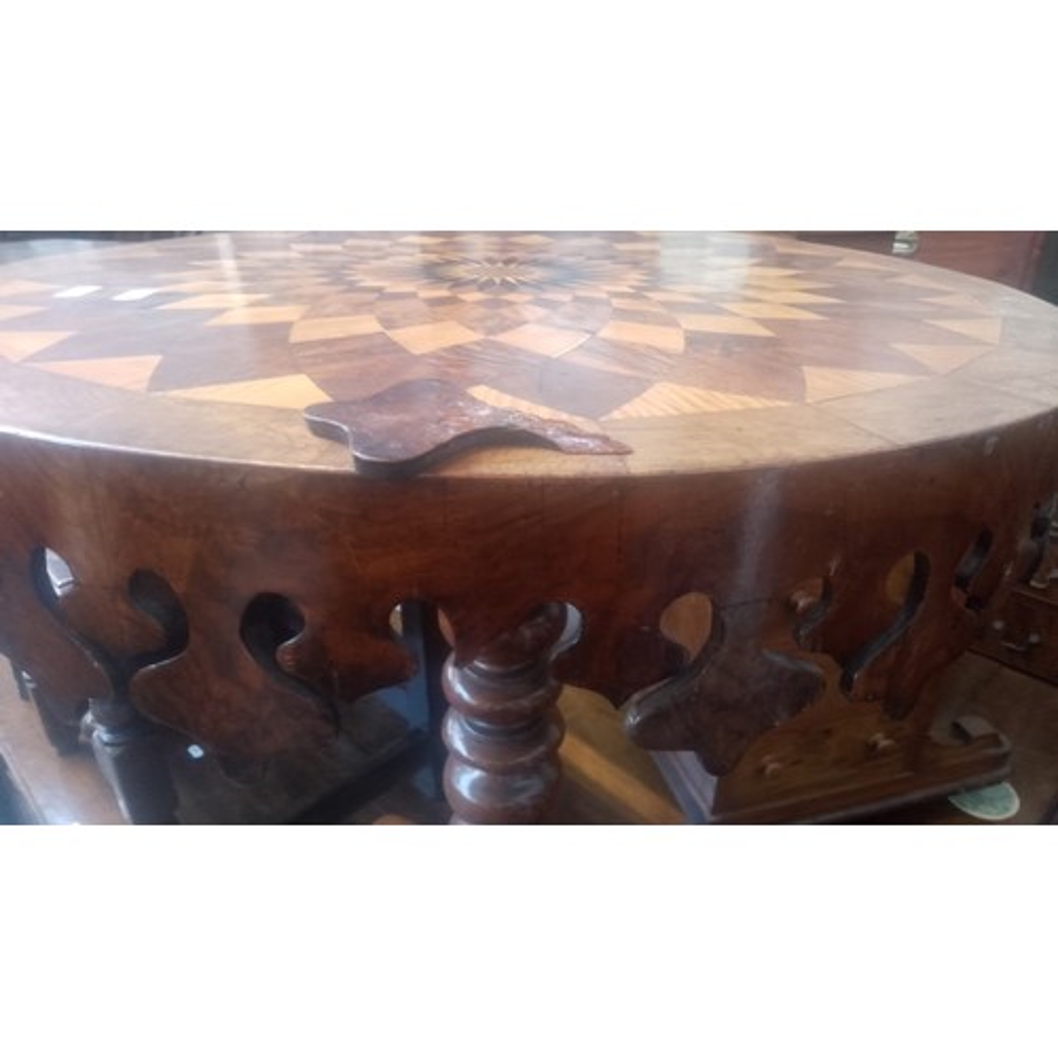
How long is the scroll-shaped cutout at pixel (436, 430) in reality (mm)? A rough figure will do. 190
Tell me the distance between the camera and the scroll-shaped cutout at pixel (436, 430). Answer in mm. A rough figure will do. 557
